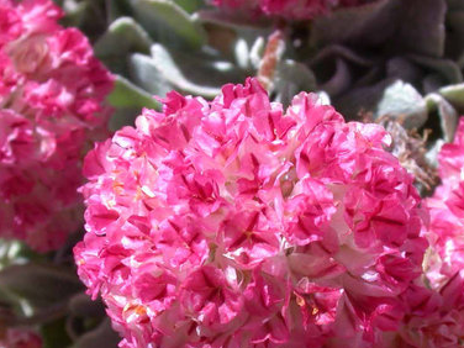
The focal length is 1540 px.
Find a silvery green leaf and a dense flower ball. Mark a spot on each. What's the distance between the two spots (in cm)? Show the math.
Silvery green leaf: pixel (195, 72), depth ≈ 15.7 cm
Dense flower ball: pixel (251, 246), depth ≈ 11.7 cm
Offset across the image ≈ 1.9 cm
Depth offset = 15.7 − 11.7 = 4.0 cm
Straight-line distance = √(offset across the image² + depth offset²) = √(1.9² + 4.0²) = 4.4 cm
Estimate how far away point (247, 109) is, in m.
0.120
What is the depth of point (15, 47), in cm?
14.4
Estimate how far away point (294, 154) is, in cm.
11.9
